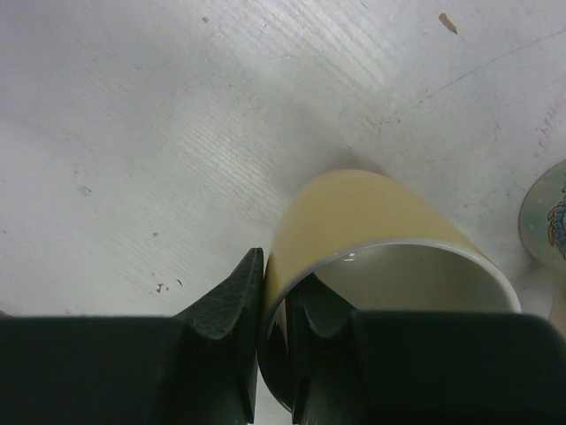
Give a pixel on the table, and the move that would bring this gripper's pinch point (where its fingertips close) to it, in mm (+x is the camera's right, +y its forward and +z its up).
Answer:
(133, 133), offset (-85, 58, 65)

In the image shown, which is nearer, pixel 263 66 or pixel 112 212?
pixel 263 66

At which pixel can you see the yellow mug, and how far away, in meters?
(371, 212), 0.120 meters

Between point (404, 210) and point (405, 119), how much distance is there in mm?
89

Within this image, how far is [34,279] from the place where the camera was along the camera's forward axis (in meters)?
0.26

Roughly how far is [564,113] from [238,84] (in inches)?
6.90

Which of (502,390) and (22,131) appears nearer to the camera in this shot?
(502,390)

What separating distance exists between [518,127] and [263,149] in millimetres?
141

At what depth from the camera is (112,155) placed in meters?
0.21

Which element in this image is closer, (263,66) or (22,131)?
(263,66)

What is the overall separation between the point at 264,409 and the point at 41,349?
0.30 metres

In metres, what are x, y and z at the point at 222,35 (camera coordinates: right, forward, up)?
(-0.031, 0.183, 0.093)

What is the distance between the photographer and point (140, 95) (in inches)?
7.80

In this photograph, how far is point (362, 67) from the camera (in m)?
0.18

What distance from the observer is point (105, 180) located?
22.0 centimetres

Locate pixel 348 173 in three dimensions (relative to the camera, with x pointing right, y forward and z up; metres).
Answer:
(0.036, 0.186, 0.020)

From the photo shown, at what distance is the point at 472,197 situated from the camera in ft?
0.67

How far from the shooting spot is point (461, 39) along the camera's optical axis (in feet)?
0.57

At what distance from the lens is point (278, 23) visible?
178mm
